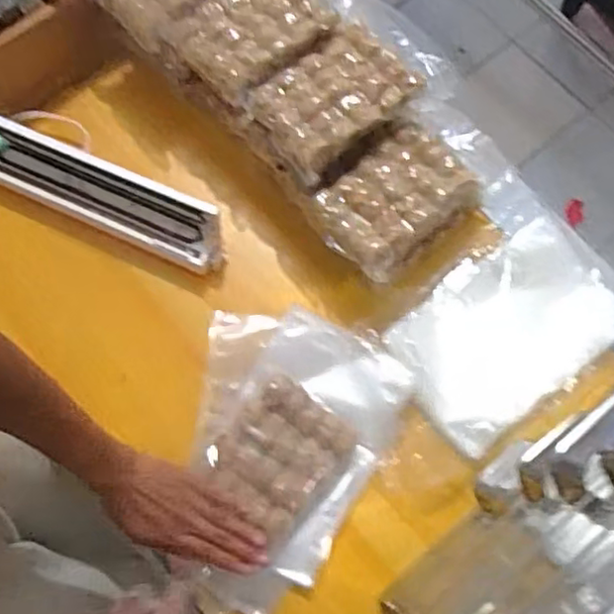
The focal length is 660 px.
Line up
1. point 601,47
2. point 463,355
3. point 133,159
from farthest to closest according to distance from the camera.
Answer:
point 601,47
point 133,159
point 463,355

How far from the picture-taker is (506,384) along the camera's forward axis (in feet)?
2.64

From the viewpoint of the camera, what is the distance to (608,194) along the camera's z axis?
1.76 m

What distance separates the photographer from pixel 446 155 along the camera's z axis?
2.595ft

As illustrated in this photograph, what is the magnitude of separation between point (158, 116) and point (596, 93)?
1.35m

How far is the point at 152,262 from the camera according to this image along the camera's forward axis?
85.4 centimetres

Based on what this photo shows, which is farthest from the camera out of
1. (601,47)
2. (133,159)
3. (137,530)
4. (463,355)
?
(601,47)

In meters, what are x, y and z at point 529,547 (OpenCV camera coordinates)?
(0.242, 0.262, 0.713)

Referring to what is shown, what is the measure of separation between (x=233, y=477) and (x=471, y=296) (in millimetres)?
365

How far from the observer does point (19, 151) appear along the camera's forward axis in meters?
0.85

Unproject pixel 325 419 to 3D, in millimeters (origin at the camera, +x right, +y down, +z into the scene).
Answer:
(21, 129, 757)

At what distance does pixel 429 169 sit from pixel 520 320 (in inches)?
8.65

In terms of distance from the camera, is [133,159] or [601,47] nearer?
[133,159]

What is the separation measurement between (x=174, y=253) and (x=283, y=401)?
0.787 feet

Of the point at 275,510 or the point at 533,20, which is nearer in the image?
the point at 275,510

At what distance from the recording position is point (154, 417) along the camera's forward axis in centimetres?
84.9

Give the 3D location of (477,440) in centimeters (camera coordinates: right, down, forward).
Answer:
(19.7, 15.4, 75.6)

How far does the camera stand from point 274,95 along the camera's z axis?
0.77 meters

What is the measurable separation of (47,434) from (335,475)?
31.1 cm

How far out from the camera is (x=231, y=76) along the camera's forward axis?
0.78 metres

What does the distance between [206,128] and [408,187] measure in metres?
0.34

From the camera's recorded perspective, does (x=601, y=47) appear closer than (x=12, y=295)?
No

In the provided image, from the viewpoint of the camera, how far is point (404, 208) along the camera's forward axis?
0.77 metres
